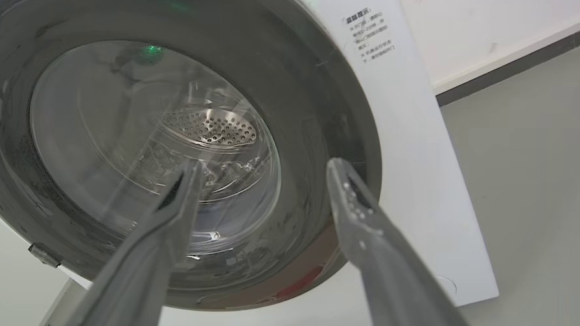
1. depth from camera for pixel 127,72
0.352 m
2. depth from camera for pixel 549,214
0.619 m
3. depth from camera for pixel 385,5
0.288 m
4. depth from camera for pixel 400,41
0.307 m
